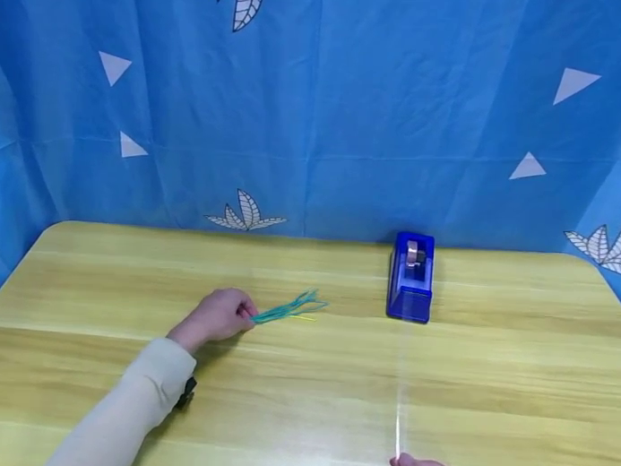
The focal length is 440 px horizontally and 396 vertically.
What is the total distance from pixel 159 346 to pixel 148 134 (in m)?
0.355

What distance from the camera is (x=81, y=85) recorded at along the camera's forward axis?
1.956 feet

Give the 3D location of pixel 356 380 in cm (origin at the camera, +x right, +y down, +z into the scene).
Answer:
(6.0, 22.1, 62.5)

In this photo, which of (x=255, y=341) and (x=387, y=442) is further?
(x=255, y=341)

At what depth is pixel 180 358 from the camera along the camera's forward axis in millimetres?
504

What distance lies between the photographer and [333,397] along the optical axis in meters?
0.608

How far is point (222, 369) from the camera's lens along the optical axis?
60.7 centimetres

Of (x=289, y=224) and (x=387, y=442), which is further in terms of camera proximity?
(x=289, y=224)

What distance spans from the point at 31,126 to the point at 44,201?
18.3cm

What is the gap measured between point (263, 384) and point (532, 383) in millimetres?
361

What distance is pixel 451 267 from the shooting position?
79.0 centimetres

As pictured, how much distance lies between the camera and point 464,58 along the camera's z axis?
565mm

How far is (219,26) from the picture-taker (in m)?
0.519

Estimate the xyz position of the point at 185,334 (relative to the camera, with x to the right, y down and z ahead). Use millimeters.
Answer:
(-155, 140, 535)

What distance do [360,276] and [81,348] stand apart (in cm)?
45.4

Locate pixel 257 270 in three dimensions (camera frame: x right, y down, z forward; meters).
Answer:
(-0.093, 0.073, 0.761)

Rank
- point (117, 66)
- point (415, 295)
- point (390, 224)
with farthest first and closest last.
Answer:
point (390, 224) > point (415, 295) > point (117, 66)

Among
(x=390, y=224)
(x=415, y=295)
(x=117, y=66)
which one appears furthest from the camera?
(x=390, y=224)

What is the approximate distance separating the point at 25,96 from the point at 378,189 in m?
0.576

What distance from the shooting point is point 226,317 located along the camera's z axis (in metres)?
0.577

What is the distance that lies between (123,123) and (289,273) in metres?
0.387

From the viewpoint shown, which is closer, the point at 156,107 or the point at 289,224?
the point at 156,107

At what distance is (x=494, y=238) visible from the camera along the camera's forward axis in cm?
82.6
